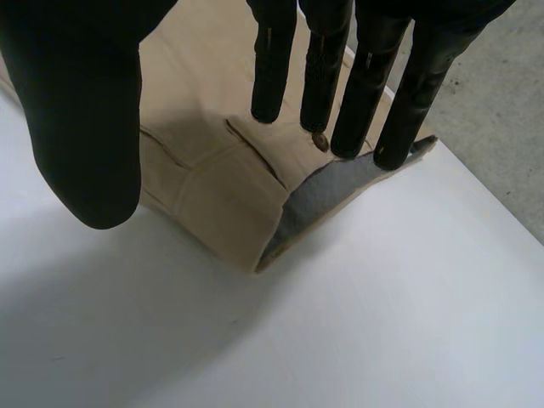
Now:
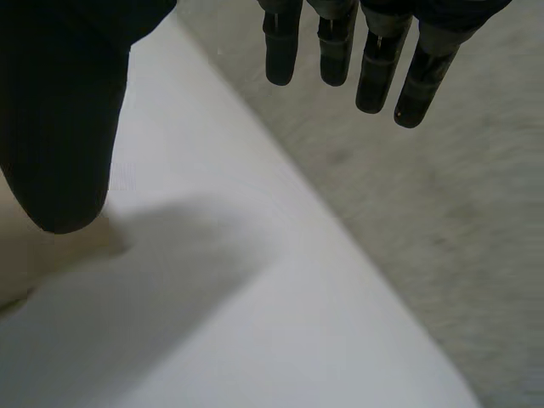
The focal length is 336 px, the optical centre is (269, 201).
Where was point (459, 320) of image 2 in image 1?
out of view
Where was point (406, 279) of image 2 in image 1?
[533, 206]
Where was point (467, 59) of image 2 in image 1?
out of view
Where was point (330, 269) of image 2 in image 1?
[450, 189]
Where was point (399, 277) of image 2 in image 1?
[524, 205]
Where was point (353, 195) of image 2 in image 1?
[468, 125]
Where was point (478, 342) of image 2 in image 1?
out of view
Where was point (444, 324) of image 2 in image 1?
out of view
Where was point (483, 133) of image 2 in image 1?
out of view
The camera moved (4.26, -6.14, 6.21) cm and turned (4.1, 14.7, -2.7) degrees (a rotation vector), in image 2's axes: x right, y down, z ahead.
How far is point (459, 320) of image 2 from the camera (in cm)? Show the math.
In image 1: out of view, so can't triangulate
Estimated depth: about 51.7 cm
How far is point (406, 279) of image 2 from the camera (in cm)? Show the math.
In image 1: (533, 206)
Lens distortion: small
Corrected for the turn = (533, 206) rotated by (-4.1, -14.7, 2.7) degrees = (415, 237)
Disparity in y = 237 - 279 = -42 px
Pixels from centre = 237 - 201 = 36 px
Depth = (focal length * move down - pixels from centre * move ahead) / disparity = (336 * (-6.14) - 36 * 6.21) / (-42) = (-2063.04 - 223.56) / (-42) = -2286.6 / (-42) = 54.4 cm
